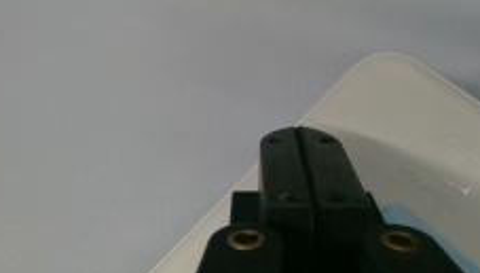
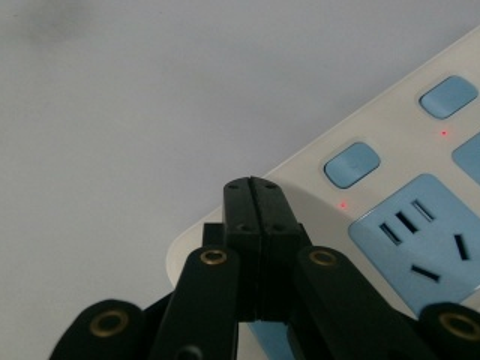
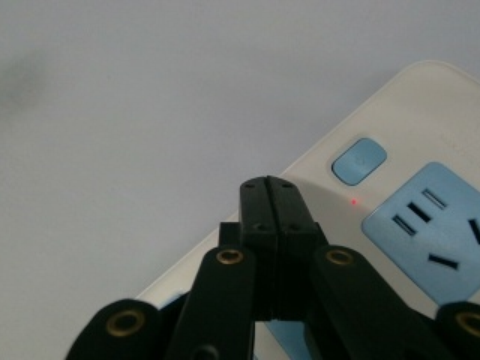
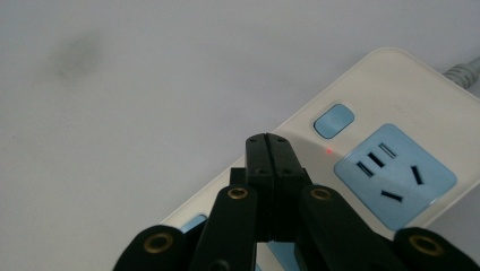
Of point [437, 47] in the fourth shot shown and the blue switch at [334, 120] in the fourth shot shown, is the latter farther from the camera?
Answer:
No.
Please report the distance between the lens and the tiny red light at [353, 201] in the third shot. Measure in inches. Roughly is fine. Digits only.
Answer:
4
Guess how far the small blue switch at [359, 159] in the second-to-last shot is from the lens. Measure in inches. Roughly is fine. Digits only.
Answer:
4
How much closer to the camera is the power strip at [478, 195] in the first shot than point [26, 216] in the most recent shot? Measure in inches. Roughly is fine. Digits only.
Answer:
3
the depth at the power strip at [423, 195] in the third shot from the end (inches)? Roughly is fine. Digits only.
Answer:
4
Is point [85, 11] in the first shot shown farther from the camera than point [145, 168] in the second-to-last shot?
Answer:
Yes.
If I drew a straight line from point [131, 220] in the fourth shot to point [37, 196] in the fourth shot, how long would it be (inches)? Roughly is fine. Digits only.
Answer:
3
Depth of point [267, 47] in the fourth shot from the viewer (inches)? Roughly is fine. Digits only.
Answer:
7
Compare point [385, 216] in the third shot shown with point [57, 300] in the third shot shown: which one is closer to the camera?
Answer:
point [385, 216] in the third shot shown
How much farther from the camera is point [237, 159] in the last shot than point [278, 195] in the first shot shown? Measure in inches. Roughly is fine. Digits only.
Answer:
3
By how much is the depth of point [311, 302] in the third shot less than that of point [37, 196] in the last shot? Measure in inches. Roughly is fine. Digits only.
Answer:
4
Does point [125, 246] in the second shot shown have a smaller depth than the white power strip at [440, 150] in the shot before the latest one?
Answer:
No.
